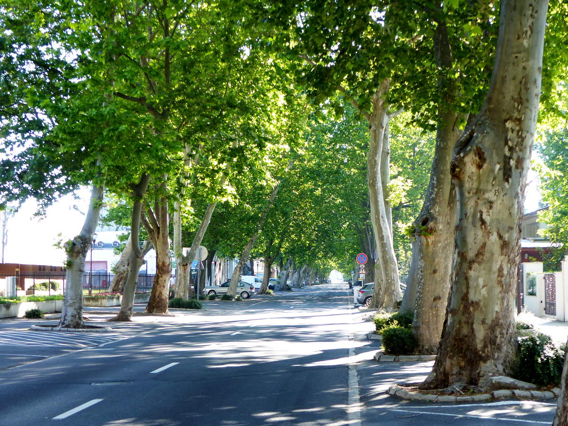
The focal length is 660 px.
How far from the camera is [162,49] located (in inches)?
937

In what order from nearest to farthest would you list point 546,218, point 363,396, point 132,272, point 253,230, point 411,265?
point 363,396 → point 411,265 → point 132,272 → point 546,218 → point 253,230

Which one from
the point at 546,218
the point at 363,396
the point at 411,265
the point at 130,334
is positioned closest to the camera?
the point at 363,396

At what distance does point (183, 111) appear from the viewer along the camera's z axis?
2223cm

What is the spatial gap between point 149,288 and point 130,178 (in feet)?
107

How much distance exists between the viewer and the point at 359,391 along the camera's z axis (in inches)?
394

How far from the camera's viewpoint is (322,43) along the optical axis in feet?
44.2

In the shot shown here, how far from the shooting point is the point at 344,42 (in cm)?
1329

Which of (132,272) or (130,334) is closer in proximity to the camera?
(130,334)

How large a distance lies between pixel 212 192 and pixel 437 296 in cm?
1384

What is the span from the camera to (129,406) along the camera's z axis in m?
8.71

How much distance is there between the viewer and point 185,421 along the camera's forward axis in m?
7.78

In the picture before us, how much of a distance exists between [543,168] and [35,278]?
95.8 ft

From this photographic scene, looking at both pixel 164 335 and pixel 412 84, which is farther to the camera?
pixel 164 335

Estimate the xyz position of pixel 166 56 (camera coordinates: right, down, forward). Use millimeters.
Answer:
(-4204, -5614, 23625)

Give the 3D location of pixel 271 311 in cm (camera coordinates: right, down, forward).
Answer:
(-66, 538, 3606)

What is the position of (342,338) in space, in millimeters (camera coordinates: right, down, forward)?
(1753, 3738, 19578)

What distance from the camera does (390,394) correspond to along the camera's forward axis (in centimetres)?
941

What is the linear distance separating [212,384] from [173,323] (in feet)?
52.1

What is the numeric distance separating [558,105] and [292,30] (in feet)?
26.8

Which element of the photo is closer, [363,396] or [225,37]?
[363,396]

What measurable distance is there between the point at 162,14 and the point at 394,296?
14.2 m

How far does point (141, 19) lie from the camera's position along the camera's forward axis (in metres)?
21.2
